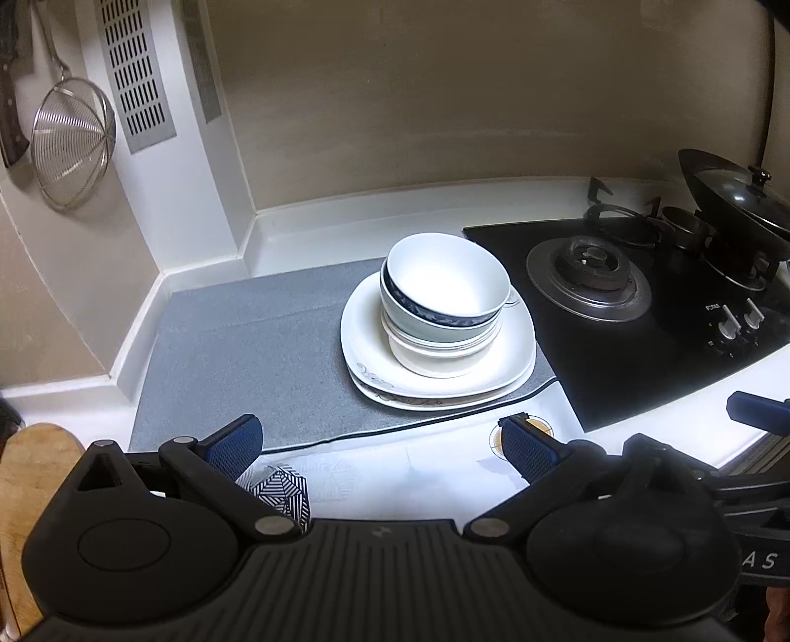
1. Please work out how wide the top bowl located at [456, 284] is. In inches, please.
4.3 in
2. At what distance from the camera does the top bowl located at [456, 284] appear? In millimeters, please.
323 mm
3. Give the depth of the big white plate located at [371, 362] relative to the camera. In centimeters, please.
34.9 cm
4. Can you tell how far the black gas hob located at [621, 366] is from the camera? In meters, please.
0.362 m
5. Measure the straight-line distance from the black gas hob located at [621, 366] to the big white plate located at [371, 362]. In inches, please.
11.4 in
